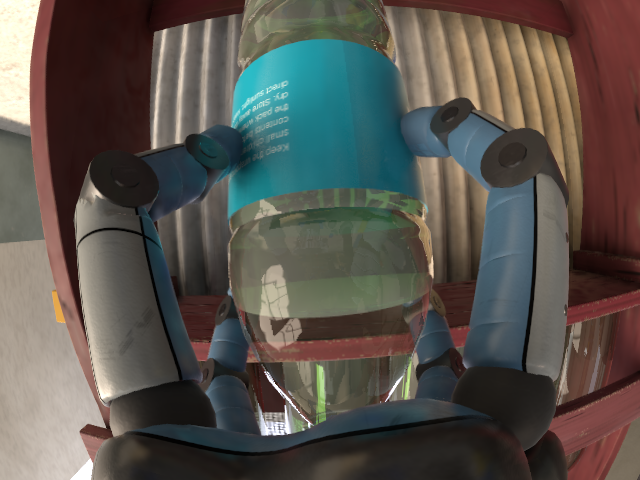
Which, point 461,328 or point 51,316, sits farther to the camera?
point 51,316

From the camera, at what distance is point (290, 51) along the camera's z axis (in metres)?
0.105

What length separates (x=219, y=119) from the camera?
1.141 feet

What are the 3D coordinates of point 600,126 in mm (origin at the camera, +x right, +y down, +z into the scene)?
(322, -130, 255)

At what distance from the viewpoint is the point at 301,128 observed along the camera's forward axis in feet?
0.319

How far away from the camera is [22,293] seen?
1.508 m

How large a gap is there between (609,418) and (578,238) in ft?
0.812

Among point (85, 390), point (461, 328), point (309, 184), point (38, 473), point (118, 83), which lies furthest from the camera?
point (85, 390)

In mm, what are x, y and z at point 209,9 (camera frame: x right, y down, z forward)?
(-113, -235, 257)

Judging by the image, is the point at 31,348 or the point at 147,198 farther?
the point at 31,348

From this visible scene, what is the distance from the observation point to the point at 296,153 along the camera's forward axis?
0.096 meters

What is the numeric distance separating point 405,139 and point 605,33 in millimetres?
358

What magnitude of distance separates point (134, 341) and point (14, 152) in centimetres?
254.2

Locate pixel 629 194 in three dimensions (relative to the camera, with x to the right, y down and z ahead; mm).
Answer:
(326, -48, 226)

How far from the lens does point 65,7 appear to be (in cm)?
13.5

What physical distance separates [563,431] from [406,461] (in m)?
0.285

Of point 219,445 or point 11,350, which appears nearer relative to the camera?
point 219,445

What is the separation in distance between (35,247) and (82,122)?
2387 mm

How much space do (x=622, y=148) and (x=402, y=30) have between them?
0.298 metres

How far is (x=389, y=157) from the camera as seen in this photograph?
0.329ft

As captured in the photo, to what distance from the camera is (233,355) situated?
0.130 metres

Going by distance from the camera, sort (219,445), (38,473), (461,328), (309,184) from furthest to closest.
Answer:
(38,473) → (461,328) → (309,184) → (219,445)

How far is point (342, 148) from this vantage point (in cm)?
9.5
